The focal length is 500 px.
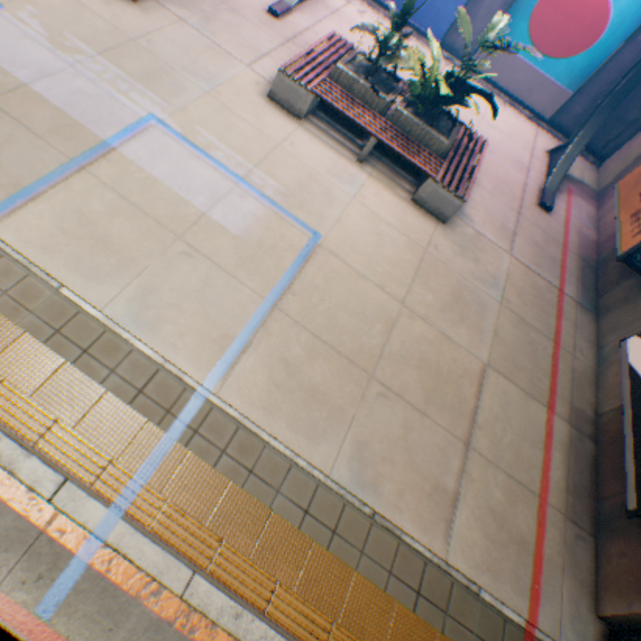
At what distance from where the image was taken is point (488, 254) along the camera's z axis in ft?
30.6

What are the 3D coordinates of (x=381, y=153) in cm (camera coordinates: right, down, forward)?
(112, -320, 955)

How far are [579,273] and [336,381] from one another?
6790 mm

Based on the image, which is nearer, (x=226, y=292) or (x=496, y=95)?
(x=226, y=292)

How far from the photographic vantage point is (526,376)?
7.94m

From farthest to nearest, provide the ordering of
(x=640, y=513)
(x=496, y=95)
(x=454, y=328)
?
(x=496, y=95), (x=454, y=328), (x=640, y=513)

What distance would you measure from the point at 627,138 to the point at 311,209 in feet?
34.3

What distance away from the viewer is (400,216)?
8709 millimetres

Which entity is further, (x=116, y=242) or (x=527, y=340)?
(x=527, y=340)

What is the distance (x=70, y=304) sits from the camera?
503 centimetres

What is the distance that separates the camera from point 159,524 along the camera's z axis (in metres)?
4.39

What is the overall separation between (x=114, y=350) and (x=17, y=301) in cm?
108

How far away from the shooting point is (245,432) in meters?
5.26

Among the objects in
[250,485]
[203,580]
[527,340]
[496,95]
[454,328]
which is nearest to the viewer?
[203,580]

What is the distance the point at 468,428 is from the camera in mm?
6799

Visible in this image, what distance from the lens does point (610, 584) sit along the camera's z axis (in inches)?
246

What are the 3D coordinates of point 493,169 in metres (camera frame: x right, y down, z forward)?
(3.77, -3.38, 11.38)

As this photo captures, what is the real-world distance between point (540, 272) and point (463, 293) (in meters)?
2.39

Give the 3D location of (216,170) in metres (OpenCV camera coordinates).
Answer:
(-1.56, -2.22, 7.14)

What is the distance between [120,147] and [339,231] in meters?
3.39

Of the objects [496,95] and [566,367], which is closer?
[566,367]

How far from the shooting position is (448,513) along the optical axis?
593 centimetres

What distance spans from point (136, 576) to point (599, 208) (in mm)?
12731
